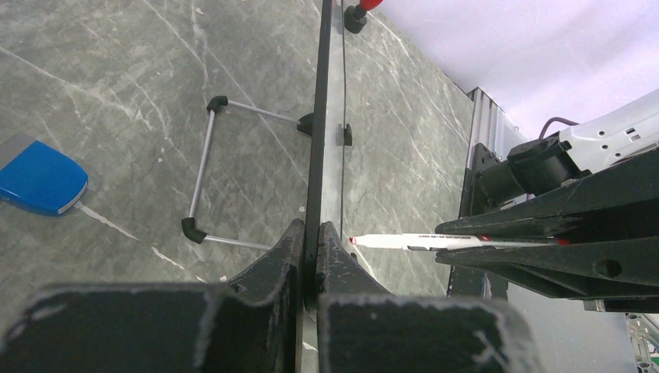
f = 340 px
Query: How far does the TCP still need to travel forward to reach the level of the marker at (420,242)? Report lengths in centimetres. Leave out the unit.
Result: 1.8
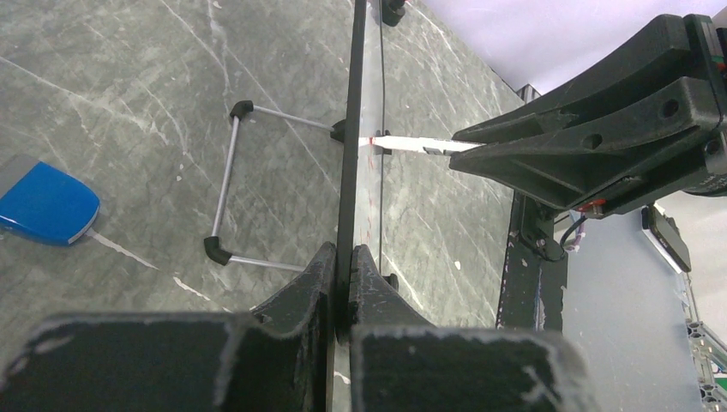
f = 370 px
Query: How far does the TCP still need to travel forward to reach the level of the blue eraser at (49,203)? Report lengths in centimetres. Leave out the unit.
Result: 6.2
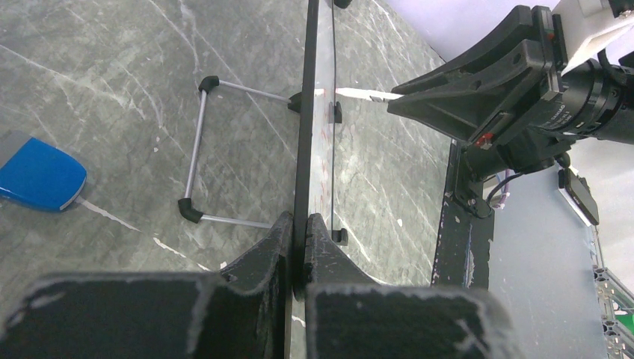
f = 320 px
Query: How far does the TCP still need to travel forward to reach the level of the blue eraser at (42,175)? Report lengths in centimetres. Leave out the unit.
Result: 6.1
